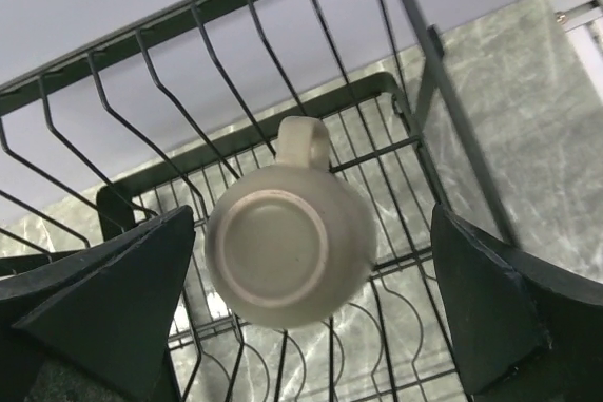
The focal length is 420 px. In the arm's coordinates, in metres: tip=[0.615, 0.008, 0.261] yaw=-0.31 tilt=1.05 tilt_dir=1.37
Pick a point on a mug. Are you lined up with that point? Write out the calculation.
Mug: pixel (291, 250)
Going straight down, the gripper lands at: (309, 217)
Error right in the picture ≈ -0.001 m
Error up in the picture ≈ -0.011 m
Picture right, in the arm's axes = (cos(yaw), sin(yaw)) = (cos(-0.31), sin(-0.31)) = (0.952, -0.305)
Picture up, in the arm's axes = (-sin(yaw), cos(yaw)) = (0.305, 0.952)
Move = error right × picture right + error up × picture up = -0.001 × (0.952, -0.305) + (-0.011) × (0.305, 0.952) = (-0.004, -0.010) m
New position = tip + move = (0.615, 0.008) + (-0.004, -0.010) = (0.611, -0.002) m
Length of the move = √((-0.004)² + (-0.010)²) = 0.011 m
Lined up (within 0.02 m)? 0.011 < 0.02, so yes
